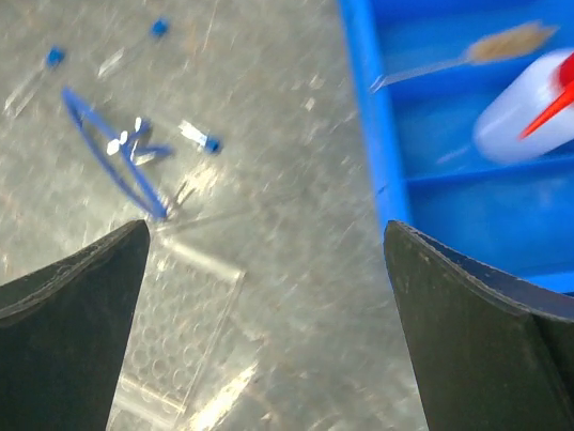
1. In a list sorted by decreasing x-coordinate, would an object exactly at the image centre come after or before the tray at x=534, y=219?
A: after
B: before
A: after
2. In an unaltered print of this photo, which half, right or left, should you tell a friend to check for the white squeeze bottle at x=558, y=99?
A: right
B: left
A: right
